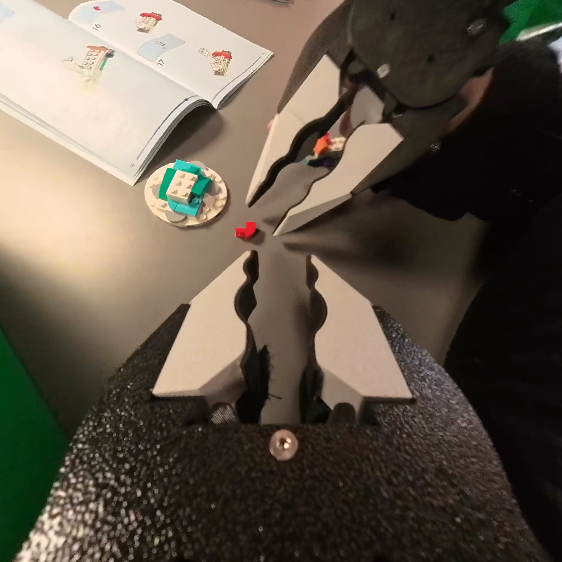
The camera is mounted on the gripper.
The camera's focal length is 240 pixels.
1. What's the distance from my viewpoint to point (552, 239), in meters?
0.151 meters
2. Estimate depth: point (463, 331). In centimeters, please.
18.4 centimeters
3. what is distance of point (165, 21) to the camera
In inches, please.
10.5 inches
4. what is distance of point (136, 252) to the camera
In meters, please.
0.174 meters
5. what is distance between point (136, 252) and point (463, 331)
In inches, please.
10.1 inches
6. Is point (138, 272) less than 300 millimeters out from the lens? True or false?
true
